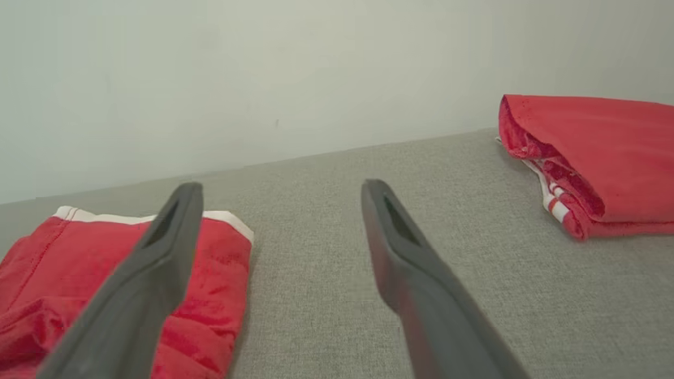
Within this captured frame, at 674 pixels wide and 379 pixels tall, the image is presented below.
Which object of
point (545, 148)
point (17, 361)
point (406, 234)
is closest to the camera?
point (406, 234)

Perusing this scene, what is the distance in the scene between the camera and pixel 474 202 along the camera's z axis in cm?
33.6

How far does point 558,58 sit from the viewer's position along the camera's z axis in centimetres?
58.0

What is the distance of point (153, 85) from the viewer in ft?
2.040

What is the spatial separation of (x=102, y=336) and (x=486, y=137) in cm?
44.6

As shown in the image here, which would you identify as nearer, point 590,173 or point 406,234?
point 406,234

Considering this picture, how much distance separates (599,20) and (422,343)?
0.641 metres

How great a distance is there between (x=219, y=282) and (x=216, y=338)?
3.9 cm

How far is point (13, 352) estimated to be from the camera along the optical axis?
0.612 feet

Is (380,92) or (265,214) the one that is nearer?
(265,214)

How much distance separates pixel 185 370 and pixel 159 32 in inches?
21.62

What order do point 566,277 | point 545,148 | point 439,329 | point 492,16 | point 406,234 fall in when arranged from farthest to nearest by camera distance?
point 492,16, point 545,148, point 566,277, point 406,234, point 439,329

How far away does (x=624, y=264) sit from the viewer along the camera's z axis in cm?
25.9

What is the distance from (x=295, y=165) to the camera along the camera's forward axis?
1.529 ft

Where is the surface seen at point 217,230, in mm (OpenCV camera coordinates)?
(-84, 29, 274)

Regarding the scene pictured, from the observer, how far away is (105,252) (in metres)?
0.251

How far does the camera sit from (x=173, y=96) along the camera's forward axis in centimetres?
62.9

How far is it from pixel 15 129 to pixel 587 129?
34.06 inches

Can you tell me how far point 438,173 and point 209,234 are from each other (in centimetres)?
22.4

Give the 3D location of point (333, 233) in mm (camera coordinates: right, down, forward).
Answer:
(-3, 35, 326)

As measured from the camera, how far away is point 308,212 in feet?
1.177

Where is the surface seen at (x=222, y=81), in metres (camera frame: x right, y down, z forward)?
(-0.180, -0.172, 0.614)
